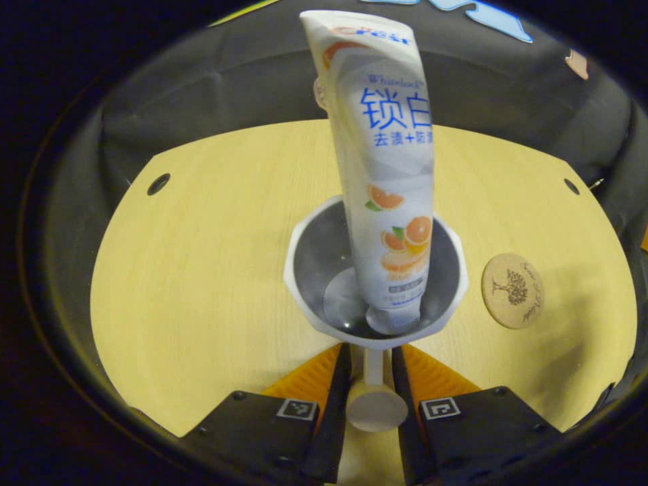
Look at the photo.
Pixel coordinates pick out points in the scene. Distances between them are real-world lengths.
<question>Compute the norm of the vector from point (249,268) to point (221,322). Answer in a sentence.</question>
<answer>The direct distance between point (249,268) and point (221,322) works out to 6.8 centimetres.</answer>
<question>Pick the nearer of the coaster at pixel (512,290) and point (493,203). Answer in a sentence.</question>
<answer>Between the coaster at pixel (512,290) and point (493,203), the one more in the foreground is the coaster at pixel (512,290).</answer>
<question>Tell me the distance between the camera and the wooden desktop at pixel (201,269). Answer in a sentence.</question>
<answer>The distance between the camera and the wooden desktop at pixel (201,269) comes out to 20.8 centimetres.</answer>
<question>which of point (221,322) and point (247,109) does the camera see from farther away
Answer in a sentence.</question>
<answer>Comparing how far point (221,322) and point (247,109) are from the camera, the farther is point (247,109).</answer>
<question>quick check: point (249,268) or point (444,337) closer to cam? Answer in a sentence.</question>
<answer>Of point (249,268) and point (444,337), the shallower in depth is point (444,337).</answer>
